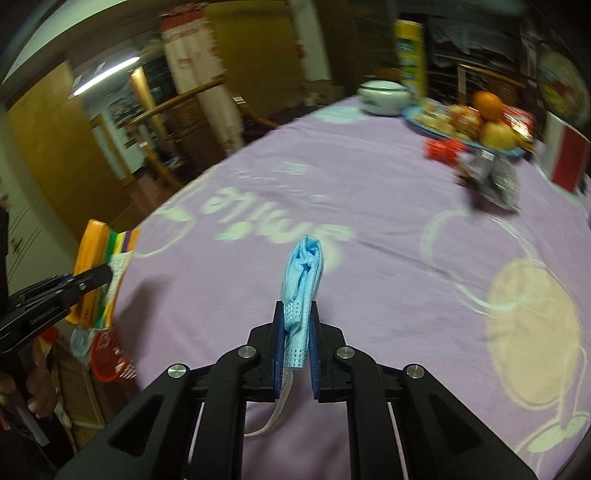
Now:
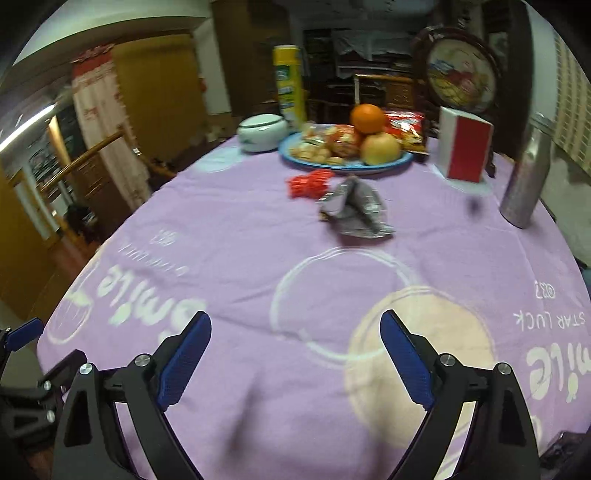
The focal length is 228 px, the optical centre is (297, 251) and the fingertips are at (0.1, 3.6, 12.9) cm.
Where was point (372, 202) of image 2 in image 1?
[508, 176]
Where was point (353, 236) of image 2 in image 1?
[490, 202]
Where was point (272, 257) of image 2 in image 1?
[416, 203]
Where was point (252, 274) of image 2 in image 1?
[398, 213]
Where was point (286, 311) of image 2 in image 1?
[436, 252]
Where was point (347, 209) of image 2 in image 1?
[485, 177]
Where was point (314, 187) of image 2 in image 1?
[449, 153]
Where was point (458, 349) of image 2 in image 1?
[560, 324]
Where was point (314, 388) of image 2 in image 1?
[463, 328]
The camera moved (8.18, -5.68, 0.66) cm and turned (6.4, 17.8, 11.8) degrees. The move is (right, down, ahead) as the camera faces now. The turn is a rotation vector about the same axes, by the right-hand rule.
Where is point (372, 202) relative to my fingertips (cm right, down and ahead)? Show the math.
Same point in image 1: (508, 176)
Lens distortion: too large to triangulate
Depth by eye ≈ 24.8 cm
Right of the camera ≈ 8.6 cm
Down from the camera ≈ -5.7 cm
From the fingertips = (right, down, depth) - fingertips = (8.6, -5.7, 24.8) - (0.1, 3.6, 12.9) = (8.5, -9.3, 11.9) cm
Between the fingers? no
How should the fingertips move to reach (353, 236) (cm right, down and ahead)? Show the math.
Same point in image 1: (490, 202)
Lens distortion: too large to triangulate
Depth by eye ≈ 28.5 cm
Right of the camera = (x - centre x) · depth / focal length = (353 - 297) · 28.5 / 228 = 7.0 cm
Down from the camera = (y - centre y) · depth / focal length = (236 - 251) · 28.5 / 228 = -1.9 cm
From the fingertips = (right, down, depth) - fingertips = (7.0, -1.9, 28.5) - (0.1, 3.6, 12.9) = (6.9, -5.5, 15.6) cm
Between the fingers? no
